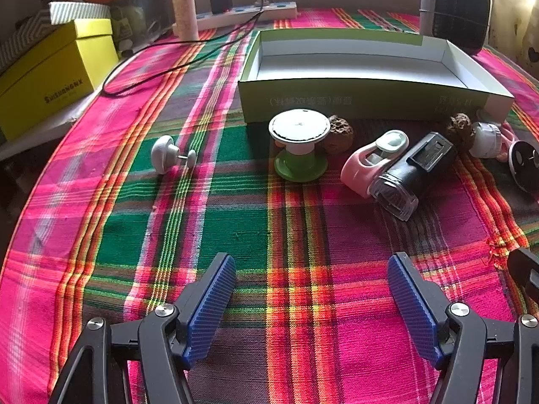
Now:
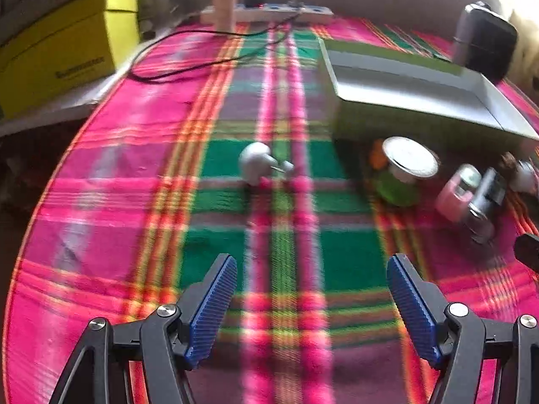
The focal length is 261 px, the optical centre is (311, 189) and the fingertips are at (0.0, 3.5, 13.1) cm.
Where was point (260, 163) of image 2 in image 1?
[161, 154]
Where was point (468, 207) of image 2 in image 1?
[379, 176]
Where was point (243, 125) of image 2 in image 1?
[175, 123]
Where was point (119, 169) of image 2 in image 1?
[79, 173]
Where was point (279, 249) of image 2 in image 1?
[169, 228]
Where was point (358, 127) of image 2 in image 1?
[268, 108]
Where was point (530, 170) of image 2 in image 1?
[493, 131]
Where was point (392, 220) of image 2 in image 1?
[287, 196]
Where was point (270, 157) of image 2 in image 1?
[176, 148]
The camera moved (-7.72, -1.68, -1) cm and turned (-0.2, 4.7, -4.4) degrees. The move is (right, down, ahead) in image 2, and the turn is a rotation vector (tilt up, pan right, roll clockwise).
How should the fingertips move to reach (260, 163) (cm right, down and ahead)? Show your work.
Match in image 1: (161, 154)
Lens distortion: too large to triangulate
Depth ≈ 15.0 cm
Right of the camera = (x - centre x) * depth / focal length = (260 - 311) * 15.0 / 261 = -2.9 cm
Down from the camera = (y - centre y) * depth / focal length = (163 - 189) * 15.0 / 261 = -1.5 cm
Offset = (right, down, depth) - fingertips = (-2.9, -1.5, 15.0) - (0.0, 3.5, 13.1) = (-2.9, -5.0, 1.9) cm
Would closing now pinch that exact spot? no
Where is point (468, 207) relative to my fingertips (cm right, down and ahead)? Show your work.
Match in image 1: (379, 176)
Lens distortion: too large to triangulate
Depth ≈ 14.8 cm
Right of the camera ≈ 10.2 cm
Down from the camera ≈ 1.2 cm
Offset = (right, down, depth) - fingertips = (10.2, 1.2, 14.8) - (0.0, 3.5, 13.1) = (10.2, -2.3, 1.7) cm
Would closing now pinch that exact spot? no
